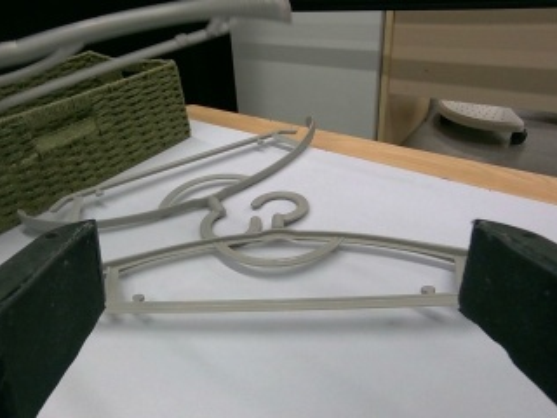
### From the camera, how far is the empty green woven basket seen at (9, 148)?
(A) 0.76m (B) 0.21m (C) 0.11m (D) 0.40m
D

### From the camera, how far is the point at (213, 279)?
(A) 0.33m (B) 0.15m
A

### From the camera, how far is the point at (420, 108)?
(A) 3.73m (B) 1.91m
B

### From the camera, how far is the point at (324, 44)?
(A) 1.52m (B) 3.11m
A

